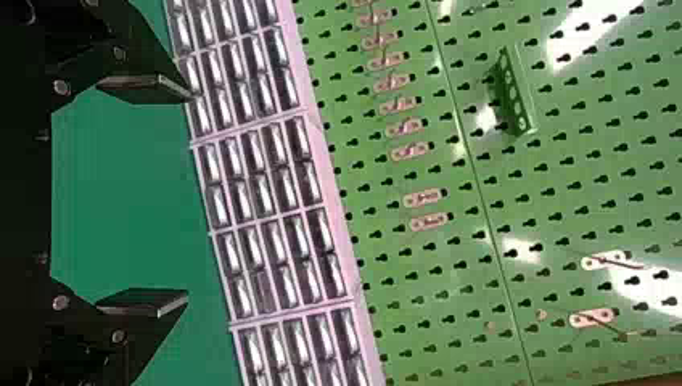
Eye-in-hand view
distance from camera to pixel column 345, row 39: 750 millimeters.
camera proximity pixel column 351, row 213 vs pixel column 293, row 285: Pixel column 293, row 285.
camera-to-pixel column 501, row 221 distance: 686 millimeters.
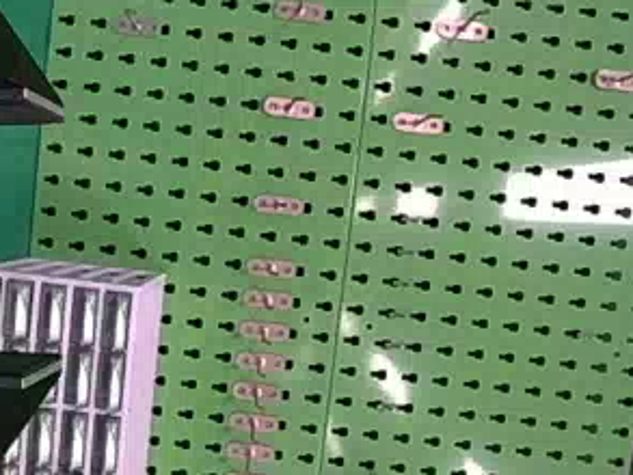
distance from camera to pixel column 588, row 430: 815 millimeters.
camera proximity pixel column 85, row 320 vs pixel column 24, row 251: Pixel column 85, row 320.
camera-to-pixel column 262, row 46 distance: 707 millimeters.
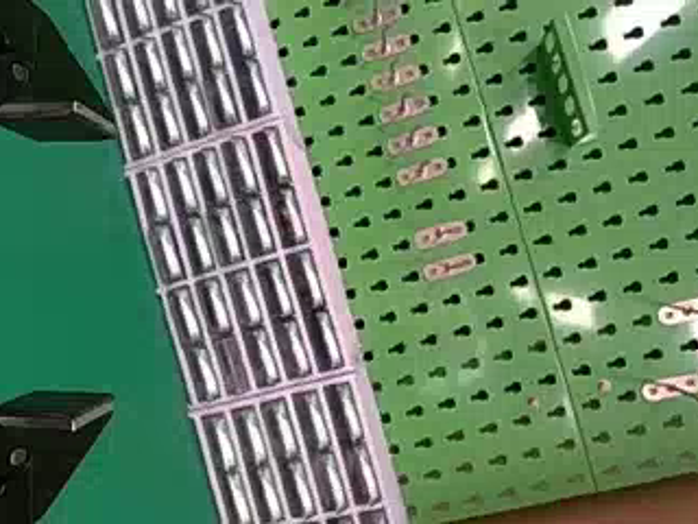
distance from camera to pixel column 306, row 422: 584 millimeters.
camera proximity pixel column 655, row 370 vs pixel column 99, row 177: Pixel column 99, row 177.
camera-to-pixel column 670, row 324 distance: 687 millimeters.
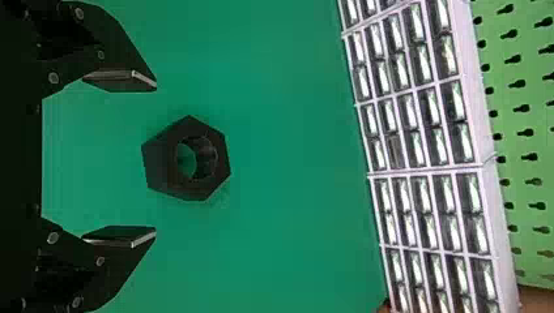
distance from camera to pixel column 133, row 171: 314 millimeters.
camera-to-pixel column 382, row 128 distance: 609 millimeters.
